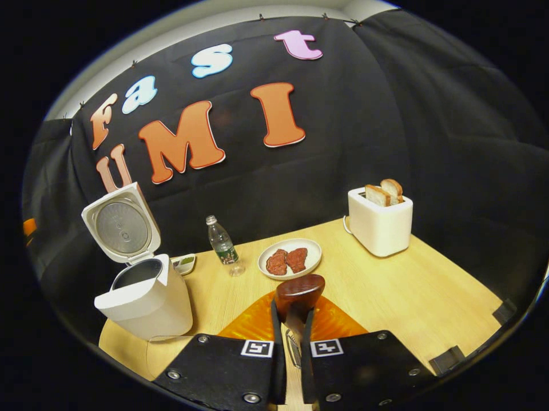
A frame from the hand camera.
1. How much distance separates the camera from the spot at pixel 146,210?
43 cm
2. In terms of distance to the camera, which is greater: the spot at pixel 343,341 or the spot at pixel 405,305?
the spot at pixel 405,305
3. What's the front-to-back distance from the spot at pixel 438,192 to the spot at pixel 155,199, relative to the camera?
21 cm
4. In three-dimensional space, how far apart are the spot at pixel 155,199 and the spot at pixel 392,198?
92 cm
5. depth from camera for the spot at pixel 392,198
39 cm
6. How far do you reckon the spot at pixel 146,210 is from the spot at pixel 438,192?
103 cm
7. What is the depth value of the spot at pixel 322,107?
60 cm
